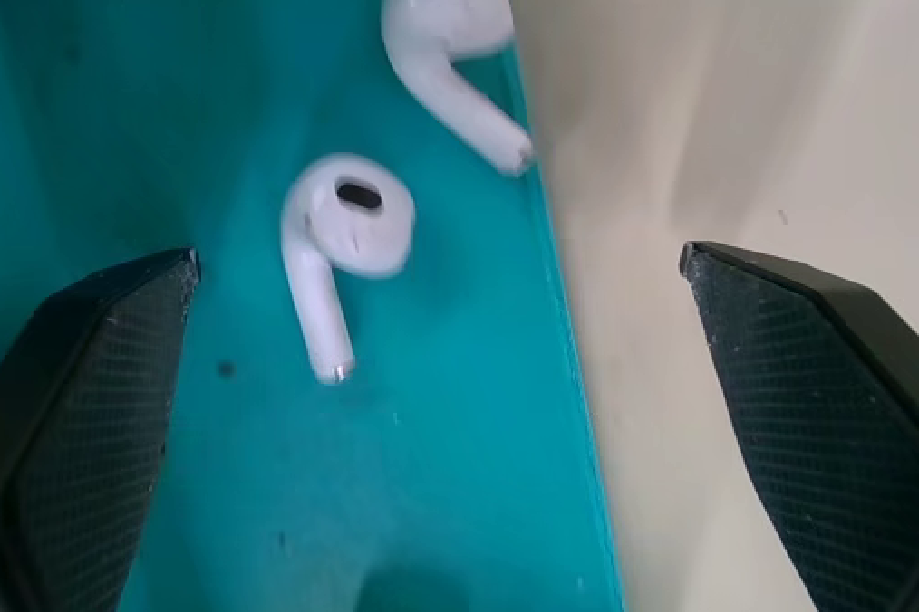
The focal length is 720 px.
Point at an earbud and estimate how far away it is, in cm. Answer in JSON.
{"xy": [348, 214], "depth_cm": 10.5}
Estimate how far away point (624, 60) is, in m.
0.130
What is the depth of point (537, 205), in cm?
12.9
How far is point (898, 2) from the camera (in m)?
0.138
